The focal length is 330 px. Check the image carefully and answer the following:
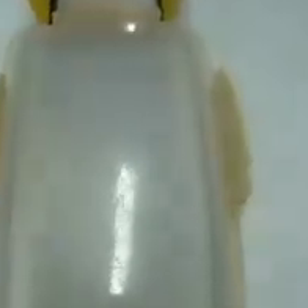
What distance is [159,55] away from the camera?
18.7cm

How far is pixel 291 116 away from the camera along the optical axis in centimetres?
18.1

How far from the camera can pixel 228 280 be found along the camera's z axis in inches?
5.22

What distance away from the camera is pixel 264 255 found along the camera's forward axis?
0.146m

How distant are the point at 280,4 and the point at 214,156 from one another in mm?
158

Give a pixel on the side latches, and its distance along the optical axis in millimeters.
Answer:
(230, 137), 163 millimeters

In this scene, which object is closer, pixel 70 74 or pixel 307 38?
pixel 70 74

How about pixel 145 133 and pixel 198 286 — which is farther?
pixel 145 133

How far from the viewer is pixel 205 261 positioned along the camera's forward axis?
132 mm

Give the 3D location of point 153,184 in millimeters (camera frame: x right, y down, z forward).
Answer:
(0, 13, 145)

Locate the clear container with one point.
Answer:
(112, 208)

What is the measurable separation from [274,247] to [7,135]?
0.139 m

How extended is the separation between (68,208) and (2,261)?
0.036 meters

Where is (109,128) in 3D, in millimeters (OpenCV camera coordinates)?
(-21, -13, 161)

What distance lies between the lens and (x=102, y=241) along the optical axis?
0.130 metres

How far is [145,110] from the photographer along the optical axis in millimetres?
166

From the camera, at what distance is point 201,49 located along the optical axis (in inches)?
7.65

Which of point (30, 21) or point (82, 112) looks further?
point (30, 21)

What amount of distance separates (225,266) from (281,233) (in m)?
0.038
